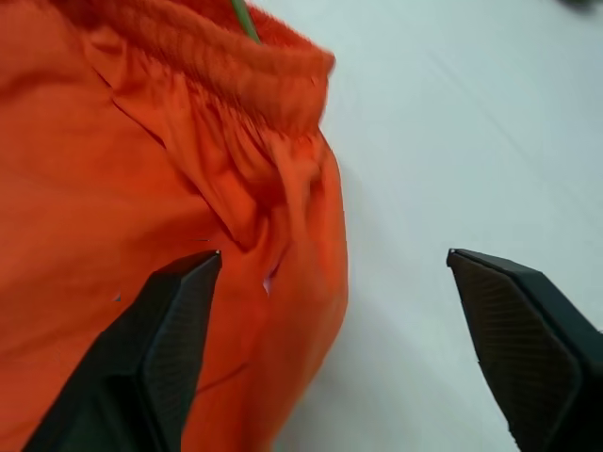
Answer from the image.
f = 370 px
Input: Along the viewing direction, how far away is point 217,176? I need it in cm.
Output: 15.6
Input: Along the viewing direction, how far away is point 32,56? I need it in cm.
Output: 16.5
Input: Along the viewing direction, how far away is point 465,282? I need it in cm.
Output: 9.4
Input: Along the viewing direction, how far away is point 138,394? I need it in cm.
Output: 5.7
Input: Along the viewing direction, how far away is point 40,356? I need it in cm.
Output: 12.7
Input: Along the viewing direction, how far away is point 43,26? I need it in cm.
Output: 16.9
